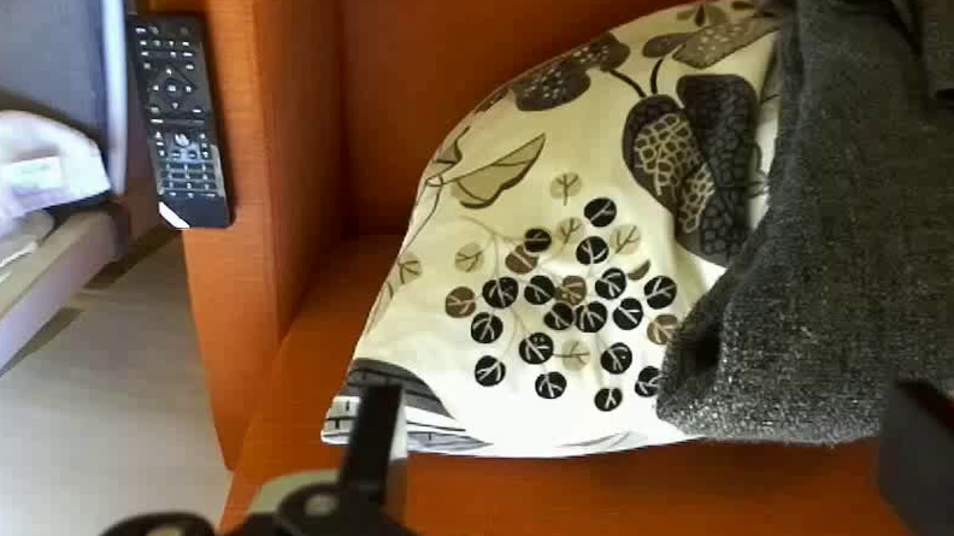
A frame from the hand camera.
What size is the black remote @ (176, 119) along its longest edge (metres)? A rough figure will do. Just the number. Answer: 0.16
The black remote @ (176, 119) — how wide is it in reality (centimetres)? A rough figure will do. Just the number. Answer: 6
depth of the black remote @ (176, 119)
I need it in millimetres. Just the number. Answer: 645
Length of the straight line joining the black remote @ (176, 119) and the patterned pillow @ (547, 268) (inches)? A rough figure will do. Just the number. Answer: 12
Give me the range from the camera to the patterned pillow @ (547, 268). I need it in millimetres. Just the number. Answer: 564
